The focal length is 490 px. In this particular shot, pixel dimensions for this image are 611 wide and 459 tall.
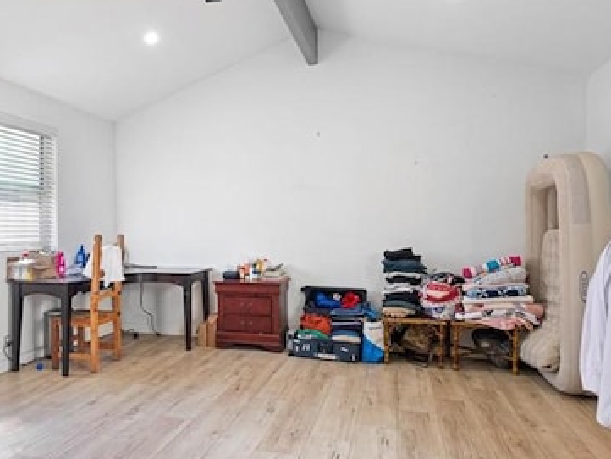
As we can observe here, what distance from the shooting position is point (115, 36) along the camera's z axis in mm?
3779

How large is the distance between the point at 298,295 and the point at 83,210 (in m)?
2.44

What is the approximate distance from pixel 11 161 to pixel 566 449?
14.6ft

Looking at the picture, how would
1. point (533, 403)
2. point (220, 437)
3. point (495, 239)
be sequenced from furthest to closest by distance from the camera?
1. point (495, 239)
2. point (533, 403)
3. point (220, 437)

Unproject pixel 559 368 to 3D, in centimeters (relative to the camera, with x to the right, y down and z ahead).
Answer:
(170, 96, 368)

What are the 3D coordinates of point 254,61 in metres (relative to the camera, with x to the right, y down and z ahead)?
(-0.57, -1.79, 5.16)

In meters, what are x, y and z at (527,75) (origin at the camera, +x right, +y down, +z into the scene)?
(1.94, -1.39, 4.79)

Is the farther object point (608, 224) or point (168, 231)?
point (168, 231)

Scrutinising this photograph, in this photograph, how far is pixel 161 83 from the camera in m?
4.96

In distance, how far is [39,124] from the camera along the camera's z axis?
4.22 metres

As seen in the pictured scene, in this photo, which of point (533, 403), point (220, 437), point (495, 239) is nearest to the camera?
point (220, 437)

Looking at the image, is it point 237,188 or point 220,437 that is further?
point 237,188

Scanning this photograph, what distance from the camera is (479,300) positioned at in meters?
4.22

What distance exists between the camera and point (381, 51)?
499cm

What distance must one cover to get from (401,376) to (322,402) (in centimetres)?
93

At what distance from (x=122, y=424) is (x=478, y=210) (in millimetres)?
3631

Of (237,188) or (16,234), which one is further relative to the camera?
(237,188)

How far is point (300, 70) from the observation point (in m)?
5.09

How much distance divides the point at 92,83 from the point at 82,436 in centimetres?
325

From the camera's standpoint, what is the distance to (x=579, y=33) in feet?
12.8

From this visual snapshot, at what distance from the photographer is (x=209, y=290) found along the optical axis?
5200 millimetres

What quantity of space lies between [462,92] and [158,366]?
12.4 ft

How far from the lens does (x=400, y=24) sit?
4.43 meters
